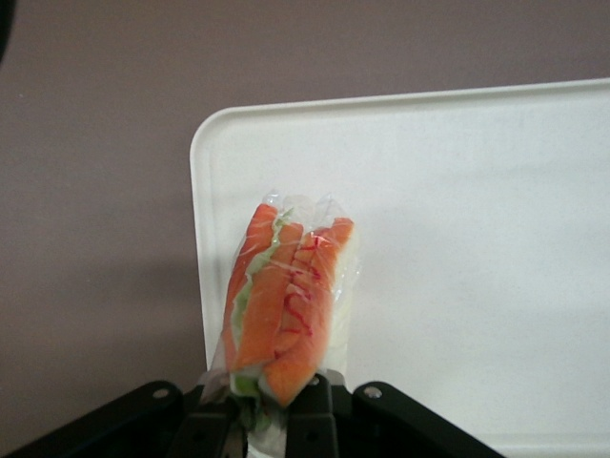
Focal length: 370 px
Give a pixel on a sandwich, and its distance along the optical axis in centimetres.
(286, 305), 12.8 centimeters
